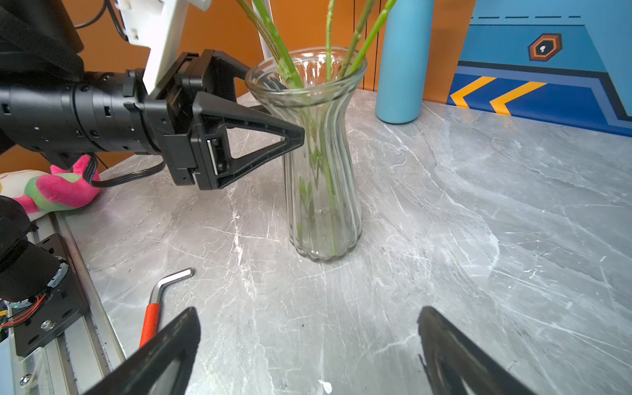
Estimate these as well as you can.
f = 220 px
| measured distance the point at (60,154) to the point at (481,174) (centimeters) | 51 |
| the point at (135,342) distance from the point at (190,86) (centimeters) | 28 |
| farther from camera (the point at (190,86) vs the point at (481,174)) | point at (481,174) |
| 3D distance between the point at (387,285) and the point at (94,343) (centimeters) | 36 |
| the point at (135,342) distance to camera (centimeters) | 26 |
